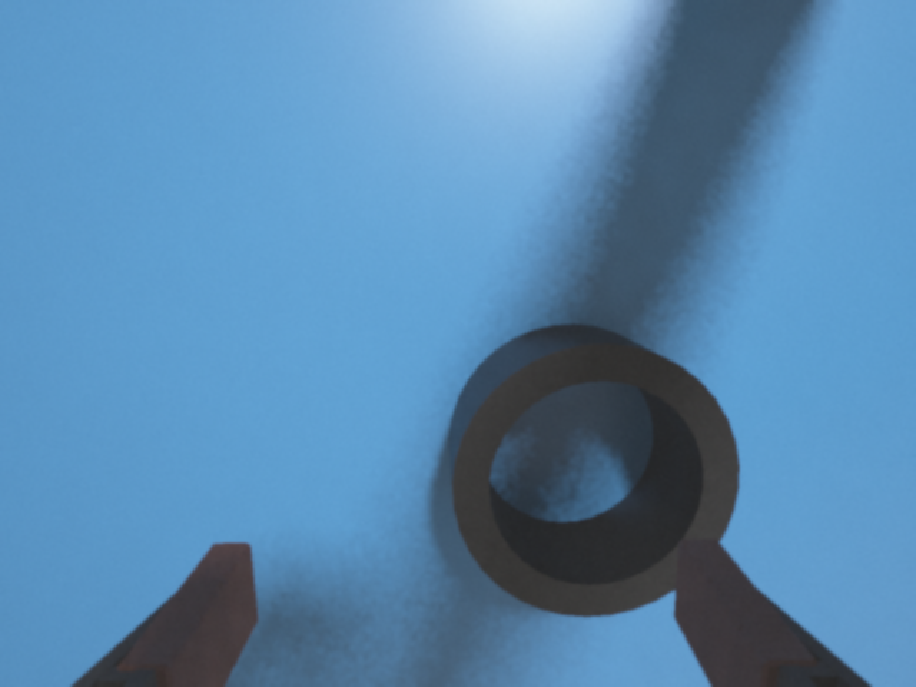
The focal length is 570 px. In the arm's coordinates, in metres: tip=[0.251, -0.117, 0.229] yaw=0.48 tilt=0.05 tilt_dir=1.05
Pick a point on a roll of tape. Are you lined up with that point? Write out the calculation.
Roll of tape: pixel (629, 531)
Where the gripper would land: (448, 395)
Gap right in the image ≈ 0.072 m
Gap up in the image ≈ -0.053 m
Image right, in the arm's axes = (cos(yaw), sin(yaw)) = (cos(0.48), sin(0.48)) = (0.887, 0.462)
Image up, in the arm's axes = (-sin(yaw), cos(yaw)) = (-0.462, 0.887)
Move = gap right · image right + gap up · image up = 0.072 · (0.887, 0.462) + (-0.053) · (-0.462, 0.887) = (0.088, -0.014) m
Goal = tip + move = (0.251, -0.117) + (0.088, -0.014) = (0.339, -0.131) m
Length of the move = √(0.088² + (-0.014)²) = 0.089 m
Lined up (within 0.02 m)? 0.089 ≥ 0.02, so no
